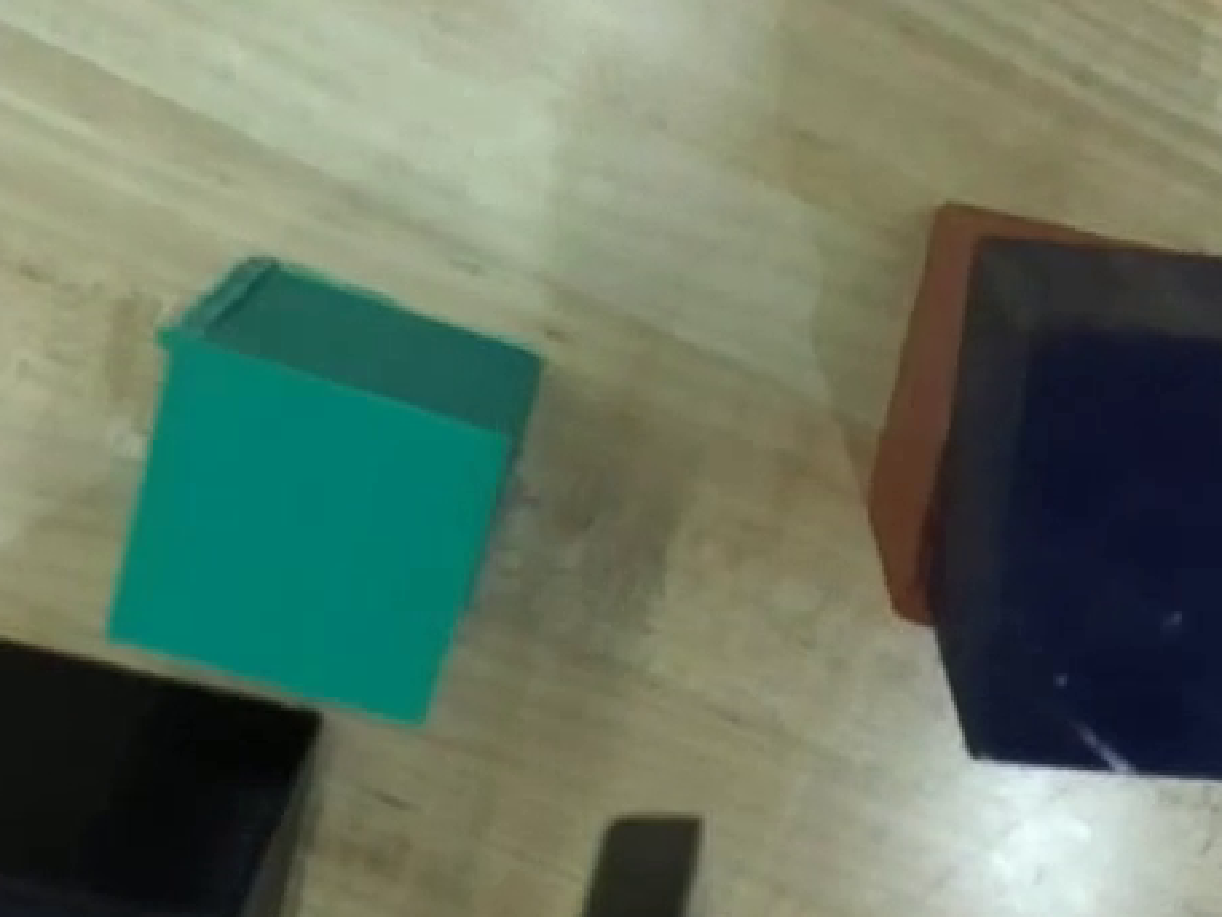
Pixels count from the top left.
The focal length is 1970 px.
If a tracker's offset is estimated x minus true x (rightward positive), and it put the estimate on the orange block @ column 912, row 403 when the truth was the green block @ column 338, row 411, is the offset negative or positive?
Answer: Positive
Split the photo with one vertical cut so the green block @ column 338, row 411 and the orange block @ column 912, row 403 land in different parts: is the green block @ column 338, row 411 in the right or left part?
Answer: Left
